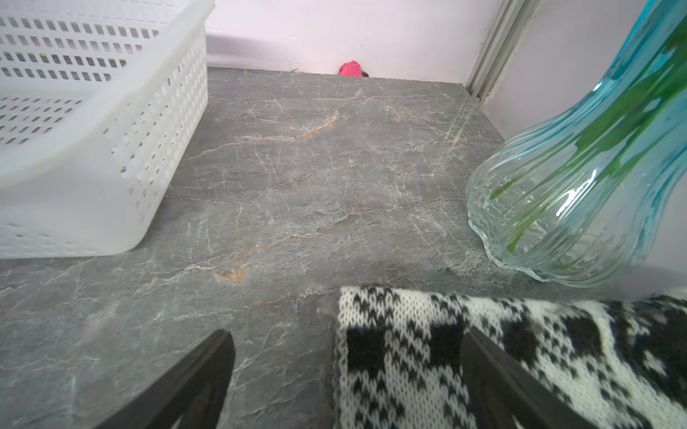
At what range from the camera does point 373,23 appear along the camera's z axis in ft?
1.162

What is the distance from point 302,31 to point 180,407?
396 millimetres

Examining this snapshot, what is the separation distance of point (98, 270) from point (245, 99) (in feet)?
0.739

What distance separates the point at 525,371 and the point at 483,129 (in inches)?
12.65

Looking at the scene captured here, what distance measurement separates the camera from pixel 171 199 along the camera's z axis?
20.3 centimetres

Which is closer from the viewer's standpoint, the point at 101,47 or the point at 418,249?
the point at 418,249

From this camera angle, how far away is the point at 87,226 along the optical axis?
140mm

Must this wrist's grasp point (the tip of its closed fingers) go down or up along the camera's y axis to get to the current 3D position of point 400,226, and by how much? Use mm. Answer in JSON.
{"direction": "up", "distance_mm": 38}

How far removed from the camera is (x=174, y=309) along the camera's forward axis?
0.153m

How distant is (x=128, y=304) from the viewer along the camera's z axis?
152 mm

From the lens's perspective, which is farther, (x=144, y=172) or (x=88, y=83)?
(x=88, y=83)

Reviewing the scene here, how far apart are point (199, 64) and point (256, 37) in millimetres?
136

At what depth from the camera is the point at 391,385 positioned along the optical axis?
0.337 feet

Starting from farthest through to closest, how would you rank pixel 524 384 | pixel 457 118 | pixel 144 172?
pixel 457 118 → pixel 144 172 → pixel 524 384

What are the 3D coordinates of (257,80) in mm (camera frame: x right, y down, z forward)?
(-119, -169, 335)

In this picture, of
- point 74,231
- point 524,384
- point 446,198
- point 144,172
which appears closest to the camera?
point 524,384

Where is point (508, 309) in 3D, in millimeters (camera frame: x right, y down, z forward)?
(84, 47, 122)

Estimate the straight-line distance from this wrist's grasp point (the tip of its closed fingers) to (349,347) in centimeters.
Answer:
1.5

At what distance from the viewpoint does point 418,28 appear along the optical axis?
369 mm

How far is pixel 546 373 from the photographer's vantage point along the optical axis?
112 mm

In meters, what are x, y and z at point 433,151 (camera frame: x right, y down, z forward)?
(0.106, -0.066, 0.284)

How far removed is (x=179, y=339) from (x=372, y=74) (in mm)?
411

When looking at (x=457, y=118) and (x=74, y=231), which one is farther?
(x=457, y=118)

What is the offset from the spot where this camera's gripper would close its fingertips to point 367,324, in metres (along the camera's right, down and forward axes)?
(0.011, -0.002, 0.015)

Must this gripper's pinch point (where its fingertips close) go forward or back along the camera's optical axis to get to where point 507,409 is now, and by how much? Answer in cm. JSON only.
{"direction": "back", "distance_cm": 2.2}

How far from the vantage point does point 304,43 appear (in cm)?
35.1

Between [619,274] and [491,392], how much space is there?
5.45 inches
